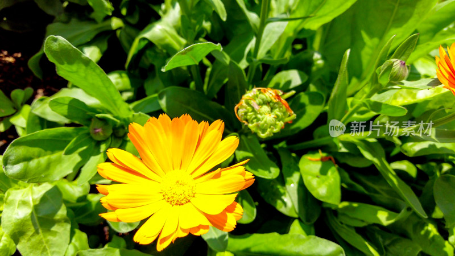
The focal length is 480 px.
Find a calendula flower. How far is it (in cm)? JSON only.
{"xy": [174, 180], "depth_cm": 19.1}
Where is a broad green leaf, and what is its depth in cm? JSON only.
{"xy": [74, 35], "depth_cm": 24.7}
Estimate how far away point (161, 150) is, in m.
0.184
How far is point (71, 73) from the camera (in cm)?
19.9
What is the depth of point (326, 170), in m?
0.223
